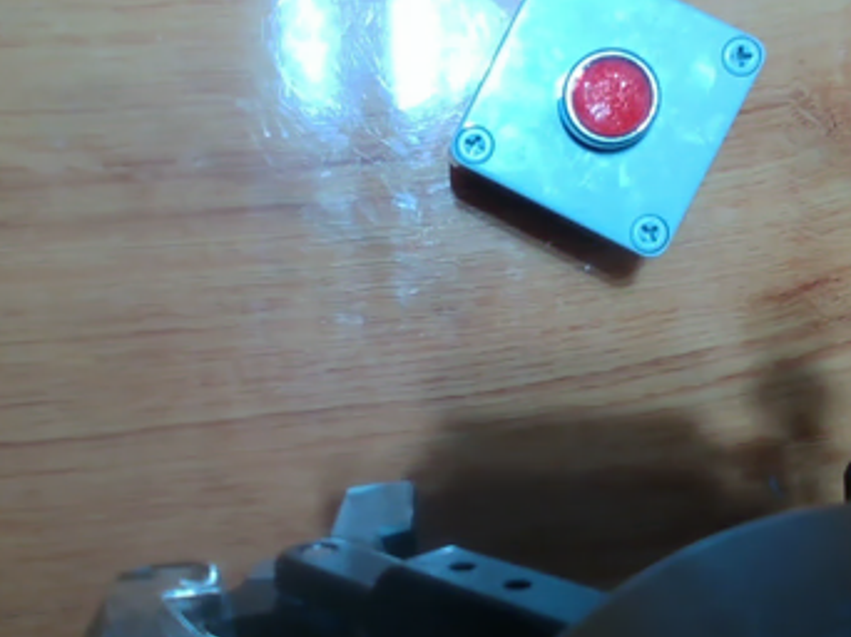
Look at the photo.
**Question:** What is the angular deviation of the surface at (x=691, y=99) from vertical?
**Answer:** 88 deg

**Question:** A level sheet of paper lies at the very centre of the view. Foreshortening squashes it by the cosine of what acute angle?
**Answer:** 6 deg

